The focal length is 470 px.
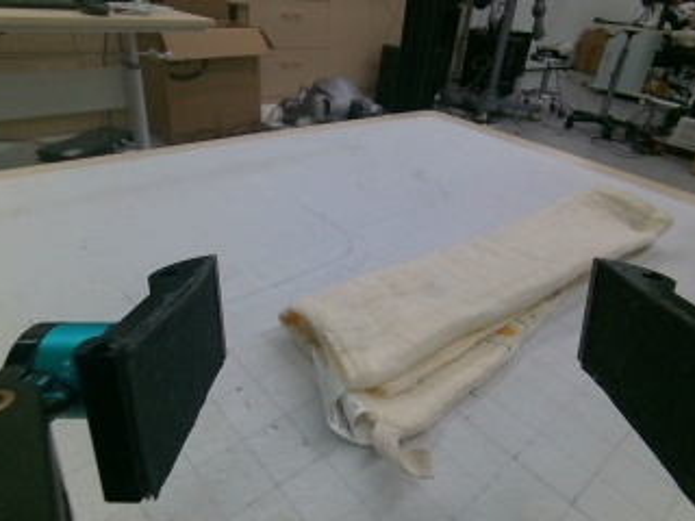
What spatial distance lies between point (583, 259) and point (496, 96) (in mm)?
3664

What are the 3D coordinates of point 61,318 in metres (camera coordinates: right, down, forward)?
(-0.140, 0.028, 0.232)

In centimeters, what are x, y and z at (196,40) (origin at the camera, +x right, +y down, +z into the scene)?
(-68.5, -100.3, 214.8)

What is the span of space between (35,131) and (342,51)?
185.3 centimetres

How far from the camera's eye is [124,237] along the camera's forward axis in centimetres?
30.2

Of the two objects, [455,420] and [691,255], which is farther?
[691,255]

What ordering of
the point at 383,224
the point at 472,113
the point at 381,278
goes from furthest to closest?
the point at 472,113
the point at 383,224
the point at 381,278

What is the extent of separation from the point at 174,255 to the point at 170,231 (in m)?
0.031

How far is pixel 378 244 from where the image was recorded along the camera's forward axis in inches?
12.62

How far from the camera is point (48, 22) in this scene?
3.909 feet

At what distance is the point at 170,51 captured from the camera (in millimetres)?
2073

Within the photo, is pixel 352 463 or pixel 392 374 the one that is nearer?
pixel 352 463

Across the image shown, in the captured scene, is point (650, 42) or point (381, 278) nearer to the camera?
point (381, 278)

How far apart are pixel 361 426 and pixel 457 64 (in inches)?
163.47

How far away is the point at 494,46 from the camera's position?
3560 mm

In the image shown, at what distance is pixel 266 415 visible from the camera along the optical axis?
19.2 cm

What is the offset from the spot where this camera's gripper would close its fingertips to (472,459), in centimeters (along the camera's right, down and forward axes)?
(3.7, 7.0, 6.8)

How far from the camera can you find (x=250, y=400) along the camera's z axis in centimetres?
19.8

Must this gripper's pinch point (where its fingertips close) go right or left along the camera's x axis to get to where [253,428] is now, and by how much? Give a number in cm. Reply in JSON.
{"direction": "left", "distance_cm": 4.9}

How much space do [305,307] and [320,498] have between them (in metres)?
0.079

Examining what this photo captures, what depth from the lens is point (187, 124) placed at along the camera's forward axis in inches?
92.52

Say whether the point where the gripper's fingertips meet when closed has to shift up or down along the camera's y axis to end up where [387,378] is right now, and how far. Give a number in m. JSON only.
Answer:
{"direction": "down", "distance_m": 0.042}

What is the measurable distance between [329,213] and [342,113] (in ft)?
7.570

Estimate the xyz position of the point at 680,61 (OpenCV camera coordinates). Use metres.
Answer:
(2.663, -1.587, 3.681)

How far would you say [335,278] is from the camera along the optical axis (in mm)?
282

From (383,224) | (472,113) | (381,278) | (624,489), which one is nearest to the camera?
(624,489)

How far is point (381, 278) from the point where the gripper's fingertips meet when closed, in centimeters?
13.5
